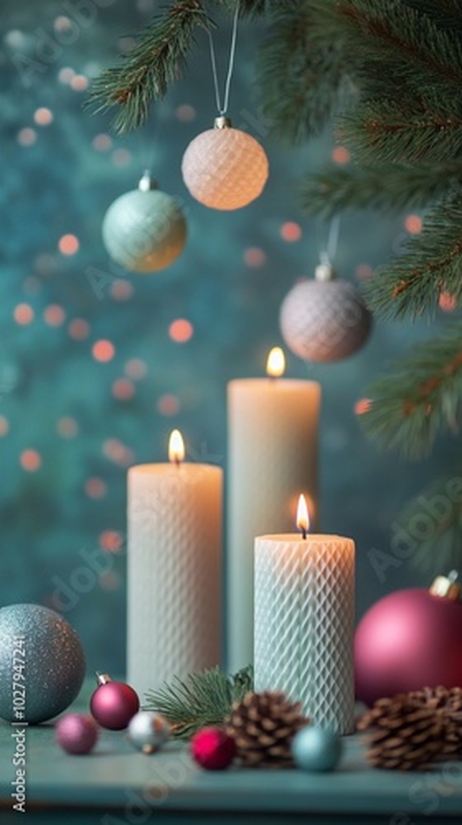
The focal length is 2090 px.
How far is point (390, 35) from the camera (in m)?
1.384
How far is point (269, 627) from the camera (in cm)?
142.4
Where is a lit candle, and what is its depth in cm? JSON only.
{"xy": [263, 484], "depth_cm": 158.0}
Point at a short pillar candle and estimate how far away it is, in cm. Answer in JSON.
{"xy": [307, 622], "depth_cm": 141.8}
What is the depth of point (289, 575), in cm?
141.9
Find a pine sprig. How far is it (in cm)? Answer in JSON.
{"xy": [198, 698], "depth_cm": 145.0}
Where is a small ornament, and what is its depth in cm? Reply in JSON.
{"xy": [144, 228], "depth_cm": 156.0}
